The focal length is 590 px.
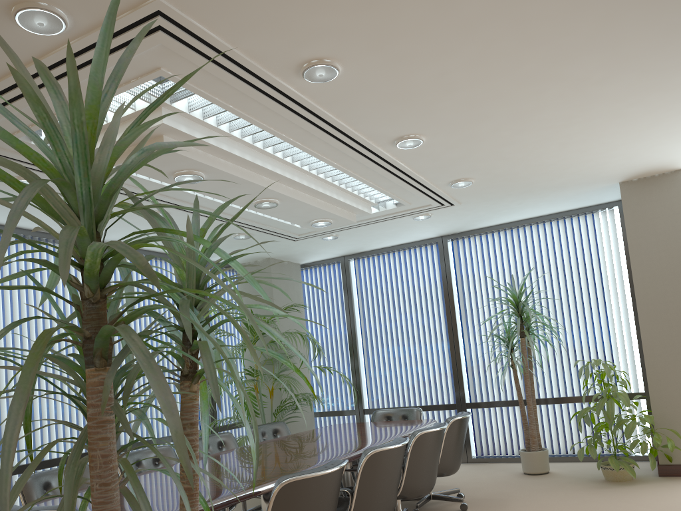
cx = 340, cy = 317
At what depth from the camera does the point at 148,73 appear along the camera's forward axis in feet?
10.3

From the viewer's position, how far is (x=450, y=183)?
5611mm

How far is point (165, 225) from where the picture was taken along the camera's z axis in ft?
3.85

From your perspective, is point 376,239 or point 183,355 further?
point 376,239

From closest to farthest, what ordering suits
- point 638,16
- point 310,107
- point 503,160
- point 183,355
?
point 183,355, point 638,16, point 310,107, point 503,160

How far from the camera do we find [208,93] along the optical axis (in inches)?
135

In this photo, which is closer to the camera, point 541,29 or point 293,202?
point 541,29

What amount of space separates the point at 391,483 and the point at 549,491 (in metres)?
2.58

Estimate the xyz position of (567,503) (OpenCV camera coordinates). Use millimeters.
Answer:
(2020, 1649, 5217)

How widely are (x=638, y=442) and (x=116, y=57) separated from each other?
5.44 metres

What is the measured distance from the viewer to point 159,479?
3982mm

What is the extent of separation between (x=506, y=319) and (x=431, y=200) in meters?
2.30

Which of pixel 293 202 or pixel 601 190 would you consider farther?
pixel 601 190

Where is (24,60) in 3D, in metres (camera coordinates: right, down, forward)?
(-1.57, -1.28, 2.91)

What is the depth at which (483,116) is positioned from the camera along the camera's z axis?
414cm

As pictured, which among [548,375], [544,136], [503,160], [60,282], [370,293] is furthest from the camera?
[370,293]

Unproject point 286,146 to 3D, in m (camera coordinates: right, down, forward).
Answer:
(-0.41, -1.29, 4.41)

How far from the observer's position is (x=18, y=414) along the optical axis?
81 centimetres

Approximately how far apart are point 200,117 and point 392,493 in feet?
9.04

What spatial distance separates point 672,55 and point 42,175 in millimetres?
4341

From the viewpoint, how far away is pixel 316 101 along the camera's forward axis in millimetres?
3654

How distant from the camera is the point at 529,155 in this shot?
504 centimetres

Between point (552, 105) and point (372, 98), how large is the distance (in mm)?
1326
